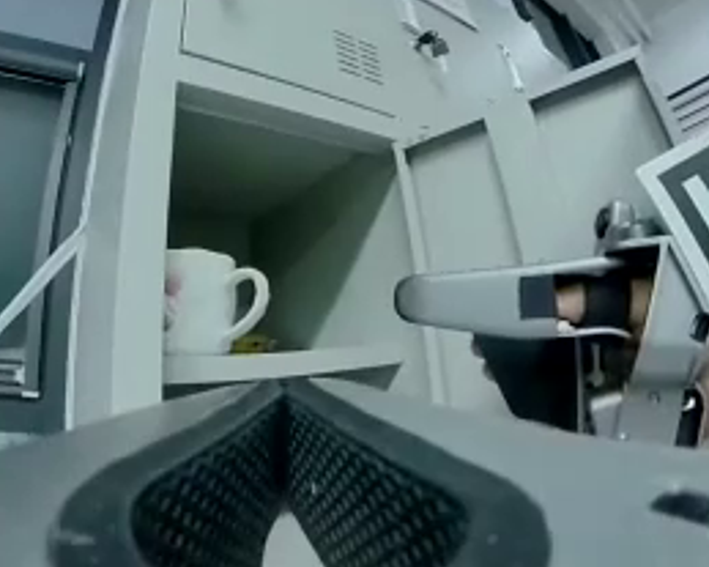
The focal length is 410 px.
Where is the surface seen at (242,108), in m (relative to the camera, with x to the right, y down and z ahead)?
(-0.096, -0.152, 0.328)

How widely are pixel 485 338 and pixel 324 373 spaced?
18.3 centimetres

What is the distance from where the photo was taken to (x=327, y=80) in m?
0.385

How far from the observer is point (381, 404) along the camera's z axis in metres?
0.105

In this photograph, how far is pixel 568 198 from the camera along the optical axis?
35.6cm

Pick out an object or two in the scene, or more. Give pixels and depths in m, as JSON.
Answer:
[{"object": "white mug", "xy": [206, 302], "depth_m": 0.333}]

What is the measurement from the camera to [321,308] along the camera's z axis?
56.9 cm

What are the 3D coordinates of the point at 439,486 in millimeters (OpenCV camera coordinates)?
(14, 34, 69)

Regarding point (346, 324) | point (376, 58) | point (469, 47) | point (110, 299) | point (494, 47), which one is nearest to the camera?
point (110, 299)

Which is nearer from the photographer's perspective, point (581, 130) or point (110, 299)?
point (110, 299)

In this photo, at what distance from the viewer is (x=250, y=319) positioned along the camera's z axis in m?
0.347

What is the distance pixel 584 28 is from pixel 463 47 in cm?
619.8

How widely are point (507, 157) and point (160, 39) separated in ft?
1.080

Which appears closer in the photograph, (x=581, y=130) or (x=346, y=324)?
(x=581, y=130)

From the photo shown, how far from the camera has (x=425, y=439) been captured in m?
0.085

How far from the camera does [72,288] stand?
769 millimetres

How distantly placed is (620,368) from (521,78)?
2.316ft

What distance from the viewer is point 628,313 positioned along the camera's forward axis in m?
0.181
